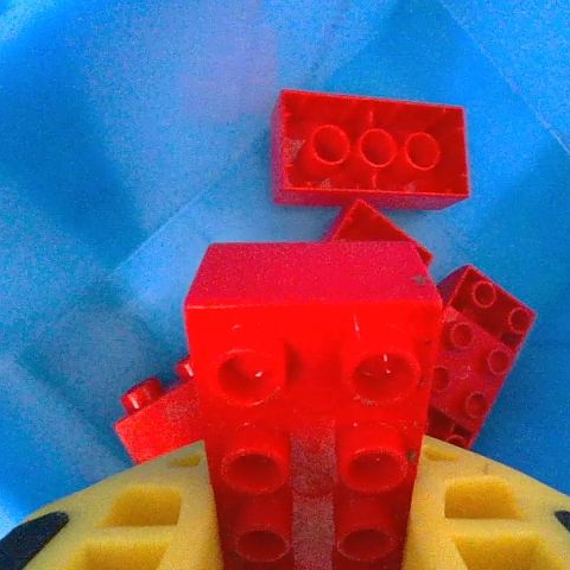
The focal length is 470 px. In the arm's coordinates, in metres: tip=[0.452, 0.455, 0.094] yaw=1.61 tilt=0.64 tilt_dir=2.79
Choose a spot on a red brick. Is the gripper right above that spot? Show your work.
Red brick: pixel (315, 392)
Where the gripper would land: (309, 461)
Error right in the image ~ -0.008 m
Error up in the image ~ 0.016 m
Image right, in the arm's axes = (cos(yaw), sin(yaw)) = (cos(1.61), sin(1.61)) = (-0.039, 0.999)
Image up, in the arm's axes = (-sin(yaw), cos(yaw)) = (-0.999, -0.039)
Move = error right * image right + error up * image up = -0.008 * (-0.039, 0.999) + 0.016 * (-0.999, -0.039) = (-0.016, -0.009) m
New position = tip + move = (0.452, 0.455) + (-0.016, -0.009) = (0.436, 0.446) m
Distance to move = sqrt((-0.016)**2 + (-0.009)**2) = 0.018 m
Lined up (within 0.02 m)? 0.018 < 0.02, so yes
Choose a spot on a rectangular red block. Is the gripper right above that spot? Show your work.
Rectangular red block: pixel (369, 152)
Where the gripper would land: (309, 461)
Error right in the image ~ 0.036 m
Error up in the image ~ 0.089 m
Image right, in the arm's axes = (cos(yaw), sin(yaw)) = (cos(1.61), sin(1.61)) = (-0.039, 0.999)
Image up, in the arm's axes = (-sin(yaw), cos(yaw)) = (-0.999, -0.039)
Move = error right * image right + error up * image up = 0.036 * (-0.039, 0.999) + 0.089 * (-0.999, -0.039) = (-0.090, 0.032) m
New position = tip + move = (0.452, 0.455) + (-0.090, 0.032) = (0.362, 0.487) m
Distance to move = sqrt((-0.090)**2 + 0.032**2) = 0.096 m
Lined up (within 0.02 m)? 0.096 >= 0.02, so no
